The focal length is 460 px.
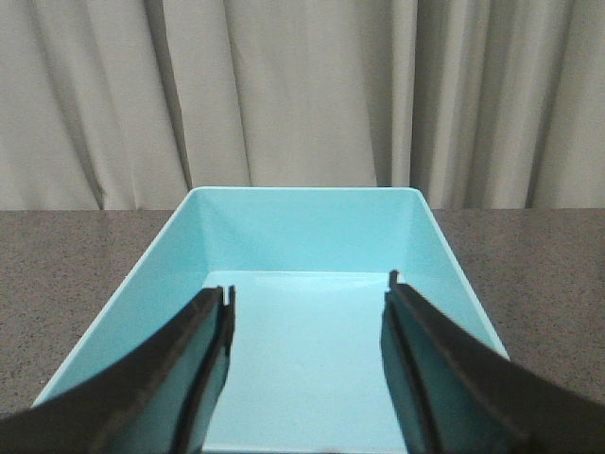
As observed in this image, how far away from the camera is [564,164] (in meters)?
0.68

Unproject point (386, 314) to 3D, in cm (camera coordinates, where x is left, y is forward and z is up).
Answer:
(-2.1, 11.6, -2.7)

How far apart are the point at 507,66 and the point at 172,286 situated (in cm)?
52.0

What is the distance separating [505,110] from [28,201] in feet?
2.32

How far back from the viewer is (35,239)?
0.62 metres

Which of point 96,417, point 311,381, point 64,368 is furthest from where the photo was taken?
point 311,381

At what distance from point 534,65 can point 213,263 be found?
0.48 metres

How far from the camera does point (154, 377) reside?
0.245ft

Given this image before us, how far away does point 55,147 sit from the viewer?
2.165ft

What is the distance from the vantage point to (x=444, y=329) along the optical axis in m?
0.09

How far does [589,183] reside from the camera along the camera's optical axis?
678 mm

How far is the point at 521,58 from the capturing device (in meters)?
0.62

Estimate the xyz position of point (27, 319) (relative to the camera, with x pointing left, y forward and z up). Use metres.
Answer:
(0.271, 0.459, -0.111)

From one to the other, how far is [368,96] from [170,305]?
0.39 meters

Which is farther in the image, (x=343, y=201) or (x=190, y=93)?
(x=190, y=93)

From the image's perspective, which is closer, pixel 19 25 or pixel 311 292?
pixel 311 292

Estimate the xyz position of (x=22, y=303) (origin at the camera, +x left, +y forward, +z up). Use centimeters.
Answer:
(29.2, 48.5, -10.1)

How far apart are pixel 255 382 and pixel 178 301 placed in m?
0.11

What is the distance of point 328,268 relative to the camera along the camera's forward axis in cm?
51.8

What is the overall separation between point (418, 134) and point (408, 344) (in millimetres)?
613

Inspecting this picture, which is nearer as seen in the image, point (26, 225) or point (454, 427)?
point (454, 427)

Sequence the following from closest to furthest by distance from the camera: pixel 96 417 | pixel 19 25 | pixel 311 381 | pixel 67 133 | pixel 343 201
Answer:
pixel 96 417, pixel 311 381, pixel 343 201, pixel 19 25, pixel 67 133

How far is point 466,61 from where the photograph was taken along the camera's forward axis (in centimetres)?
62.5
